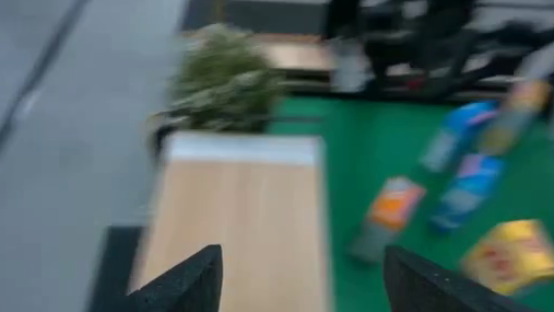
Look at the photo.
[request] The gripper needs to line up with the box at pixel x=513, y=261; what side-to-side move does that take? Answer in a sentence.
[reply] The lateral move that lines the hand up with the box at pixel x=513, y=261 is 11.4 inches to the right.
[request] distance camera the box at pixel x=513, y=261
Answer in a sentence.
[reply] Measured from the camera, the box at pixel x=513, y=261 is 17.3 inches away.
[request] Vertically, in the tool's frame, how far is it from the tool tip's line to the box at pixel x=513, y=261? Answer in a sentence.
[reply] To bring the jaws onto the box at pixel x=513, y=261 vertically in the wrist view, the gripper should travel 6.6 inches down.
